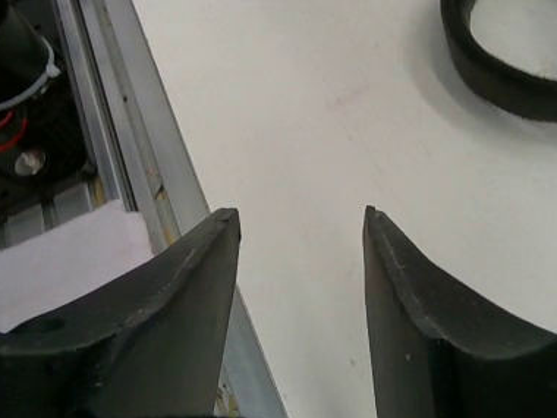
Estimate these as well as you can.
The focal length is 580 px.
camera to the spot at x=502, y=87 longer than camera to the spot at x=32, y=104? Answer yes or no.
No.
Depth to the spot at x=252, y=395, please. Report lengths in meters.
Roughly 0.272 m.
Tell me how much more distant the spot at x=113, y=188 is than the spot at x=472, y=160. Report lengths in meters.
Roughly 0.055 m.
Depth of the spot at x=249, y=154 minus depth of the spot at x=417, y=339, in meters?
Roughly 0.266 m.
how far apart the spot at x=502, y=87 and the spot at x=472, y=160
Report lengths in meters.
Roughly 0.042 m.
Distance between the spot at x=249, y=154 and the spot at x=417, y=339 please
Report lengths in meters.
Roughly 0.272 m.
